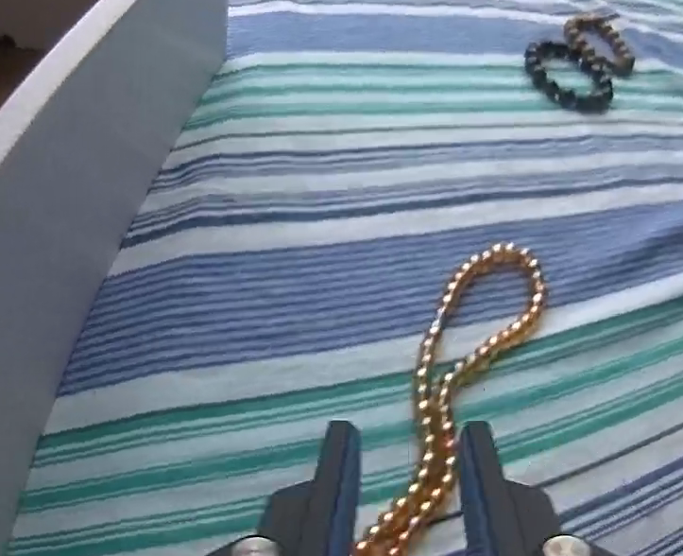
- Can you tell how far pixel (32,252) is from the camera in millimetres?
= 163
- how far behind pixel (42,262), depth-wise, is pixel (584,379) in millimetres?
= 55
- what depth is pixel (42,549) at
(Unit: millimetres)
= 164
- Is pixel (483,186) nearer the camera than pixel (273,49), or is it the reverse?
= pixel (483,186)
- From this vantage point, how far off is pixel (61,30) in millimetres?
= 298
